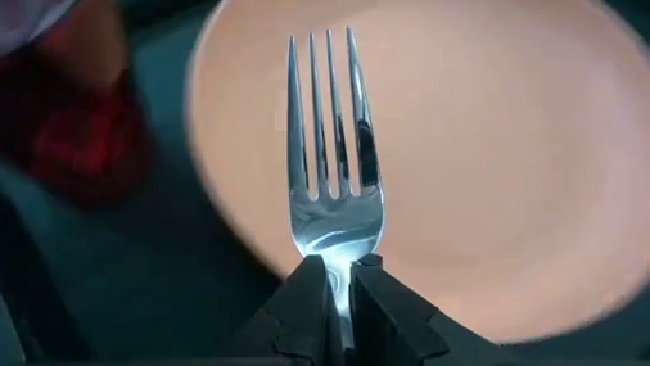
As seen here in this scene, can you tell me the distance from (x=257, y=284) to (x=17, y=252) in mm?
123

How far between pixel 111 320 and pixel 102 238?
1.80 inches

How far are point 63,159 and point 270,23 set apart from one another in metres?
0.151

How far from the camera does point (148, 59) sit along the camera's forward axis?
0.902 ft

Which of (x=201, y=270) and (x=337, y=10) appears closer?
(x=201, y=270)

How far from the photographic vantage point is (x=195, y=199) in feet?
0.766

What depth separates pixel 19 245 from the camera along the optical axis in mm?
200

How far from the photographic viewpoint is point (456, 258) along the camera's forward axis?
9.07 inches

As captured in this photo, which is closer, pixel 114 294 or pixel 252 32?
pixel 114 294

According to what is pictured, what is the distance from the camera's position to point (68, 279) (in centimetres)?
20.1

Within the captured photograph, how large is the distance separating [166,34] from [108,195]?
13.0cm

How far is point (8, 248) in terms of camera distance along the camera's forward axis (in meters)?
0.197

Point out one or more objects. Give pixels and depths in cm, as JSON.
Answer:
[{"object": "fork", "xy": [337, 227], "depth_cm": 11.1}]

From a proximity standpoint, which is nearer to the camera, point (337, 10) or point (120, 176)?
point (120, 176)

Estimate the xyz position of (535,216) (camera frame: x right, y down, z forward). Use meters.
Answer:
(0.121, 0.020, 0.246)

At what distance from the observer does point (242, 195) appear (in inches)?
9.00

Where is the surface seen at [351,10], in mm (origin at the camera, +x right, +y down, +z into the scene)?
(17, -117, 290)

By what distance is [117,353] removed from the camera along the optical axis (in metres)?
0.189
